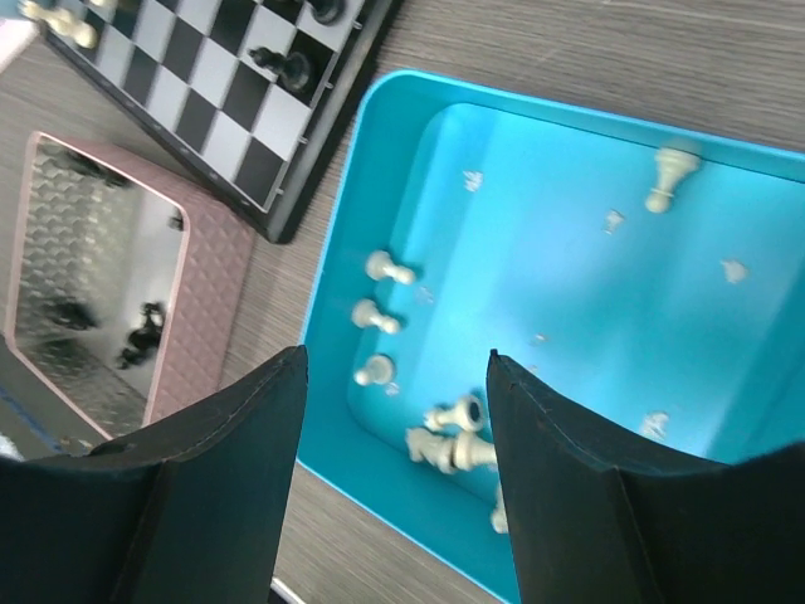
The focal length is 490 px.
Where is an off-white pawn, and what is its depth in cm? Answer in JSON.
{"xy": [381, 267], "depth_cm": 25.3}
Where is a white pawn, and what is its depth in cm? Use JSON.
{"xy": [367, 315], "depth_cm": 26.1}
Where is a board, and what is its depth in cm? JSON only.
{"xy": [258, 139], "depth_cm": 28.2}
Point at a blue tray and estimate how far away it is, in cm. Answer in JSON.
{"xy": [491, 189], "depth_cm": 23.5}
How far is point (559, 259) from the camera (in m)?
0.223
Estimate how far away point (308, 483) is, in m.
0.311
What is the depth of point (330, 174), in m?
0.280
